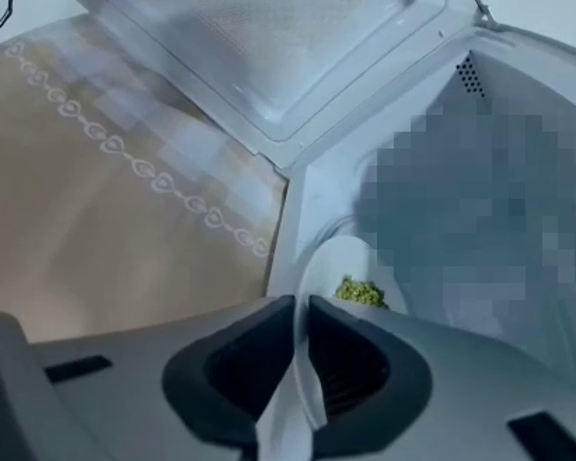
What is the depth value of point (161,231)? About 14.0 centimeters
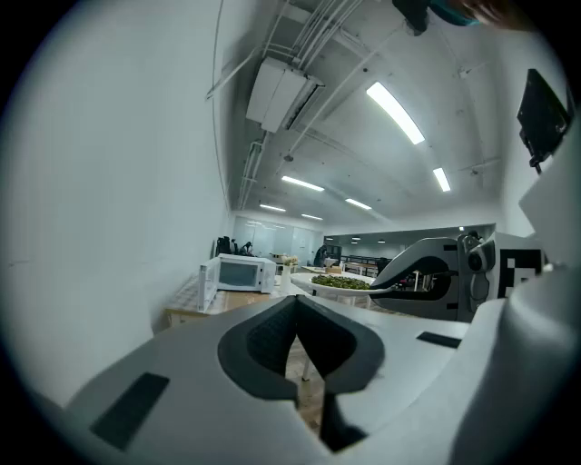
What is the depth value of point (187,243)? About 105.6 centimeters
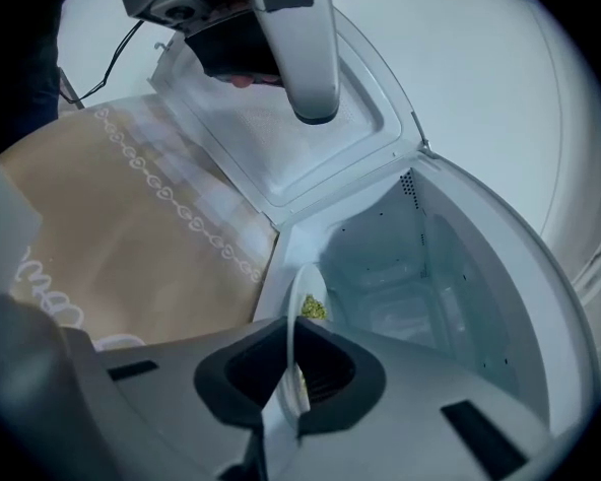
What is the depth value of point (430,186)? About 12.8 centimeters
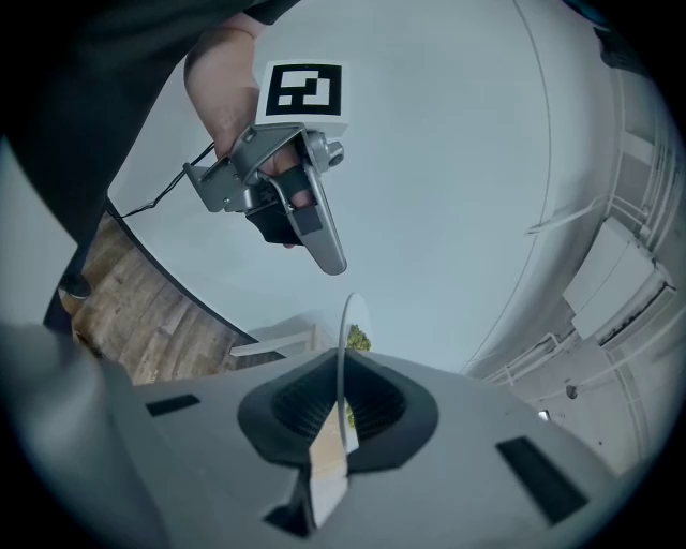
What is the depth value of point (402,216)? About 60.6 centimeters
